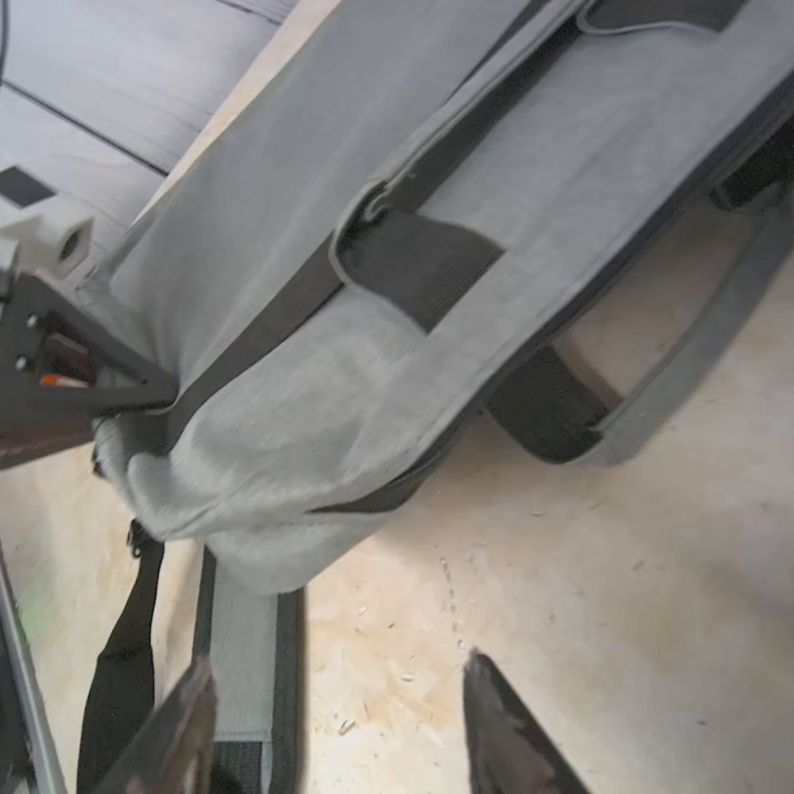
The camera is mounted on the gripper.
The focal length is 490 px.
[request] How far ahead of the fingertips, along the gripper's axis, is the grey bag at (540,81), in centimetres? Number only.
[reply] 13.4
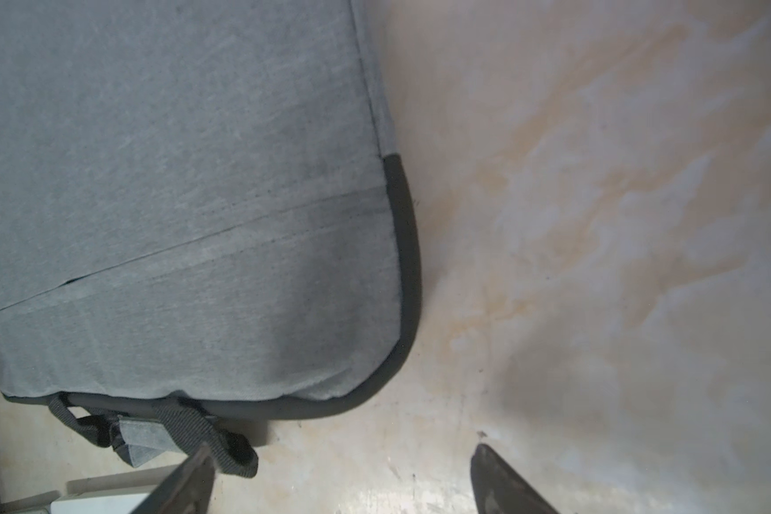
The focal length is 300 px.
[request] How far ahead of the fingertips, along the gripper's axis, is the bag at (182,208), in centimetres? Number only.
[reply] 6.2
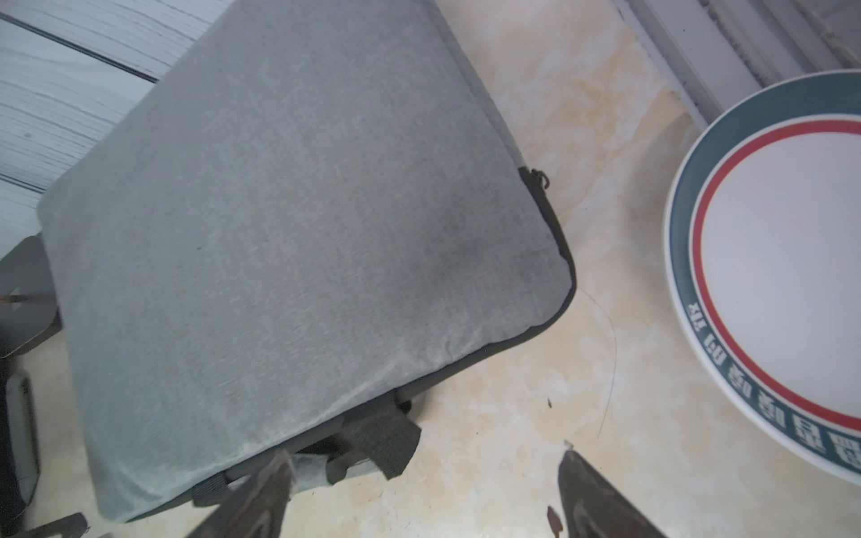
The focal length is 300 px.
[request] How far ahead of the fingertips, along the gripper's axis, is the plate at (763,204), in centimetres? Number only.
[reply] 9.3
